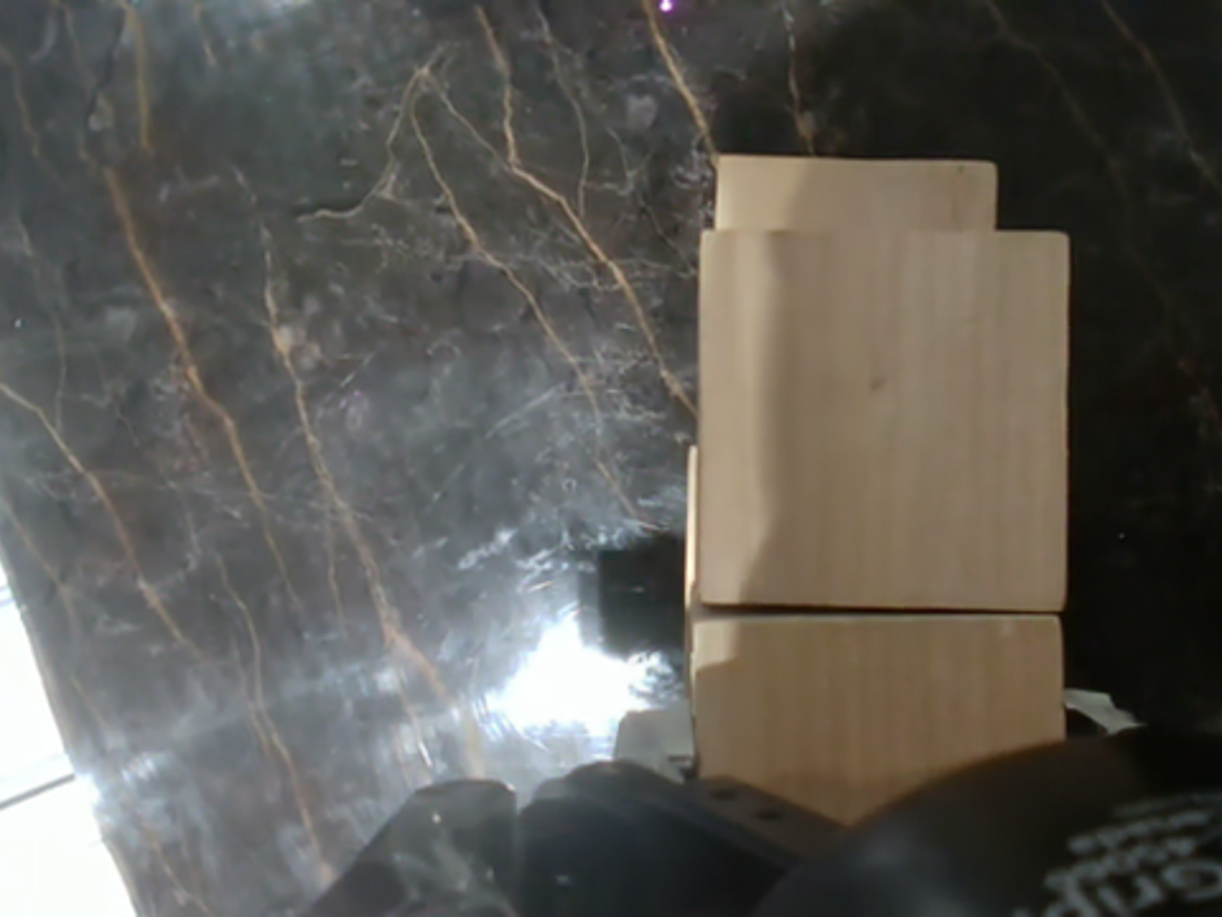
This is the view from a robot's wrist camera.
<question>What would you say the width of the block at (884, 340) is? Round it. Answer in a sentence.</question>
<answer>I'd say 6 cm.</answer>
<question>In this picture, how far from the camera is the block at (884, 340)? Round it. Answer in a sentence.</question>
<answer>It's roughly 18 cm from the lens.</answer>
